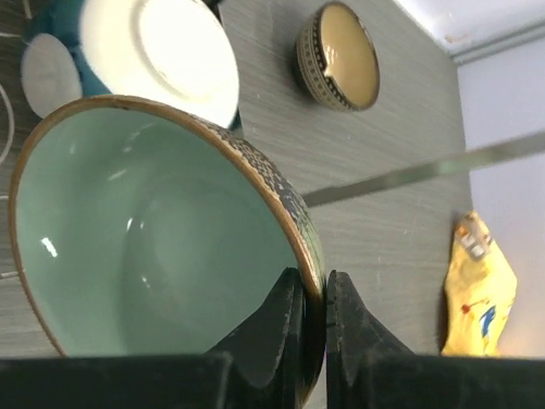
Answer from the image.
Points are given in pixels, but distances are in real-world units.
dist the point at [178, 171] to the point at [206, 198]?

roughly 1.3 cm

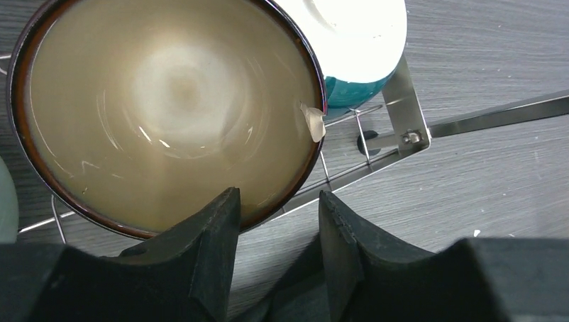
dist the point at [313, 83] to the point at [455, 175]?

roughly 26.9 cm

